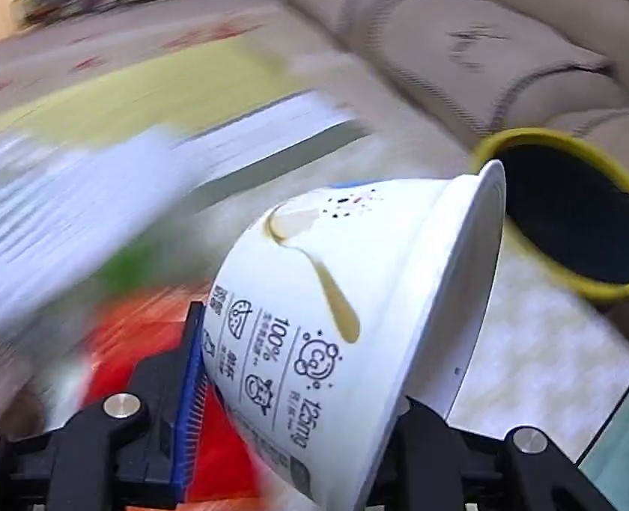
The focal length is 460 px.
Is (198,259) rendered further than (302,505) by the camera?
Yes

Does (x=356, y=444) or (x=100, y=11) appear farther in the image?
(x=100, y=11)

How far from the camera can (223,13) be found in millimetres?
1828

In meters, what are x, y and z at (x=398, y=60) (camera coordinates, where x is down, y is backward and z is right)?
(-0.584, -1.307, 0.272)

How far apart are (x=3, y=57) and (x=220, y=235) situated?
6.856 ft

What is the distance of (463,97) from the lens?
1116mm

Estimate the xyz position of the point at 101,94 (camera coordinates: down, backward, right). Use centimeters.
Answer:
(-14.2, -36.0, -18.7)

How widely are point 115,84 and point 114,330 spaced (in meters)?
0.270

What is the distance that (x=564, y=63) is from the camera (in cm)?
104.0

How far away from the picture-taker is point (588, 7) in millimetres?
1156

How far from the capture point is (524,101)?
38.66 inches

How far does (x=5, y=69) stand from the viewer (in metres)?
1.525

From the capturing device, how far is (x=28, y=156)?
0.225 meters

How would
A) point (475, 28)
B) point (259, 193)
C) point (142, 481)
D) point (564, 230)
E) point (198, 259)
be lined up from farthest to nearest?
point (475, 28) → point (564, 230) → point (259, 193) → point (198, 259) → point (142, 481)

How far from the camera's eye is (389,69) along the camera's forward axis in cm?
137.4

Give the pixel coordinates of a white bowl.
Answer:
(350, 314)

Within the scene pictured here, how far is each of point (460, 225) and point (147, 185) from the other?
0.585 ft

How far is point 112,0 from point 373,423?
2.485 meters
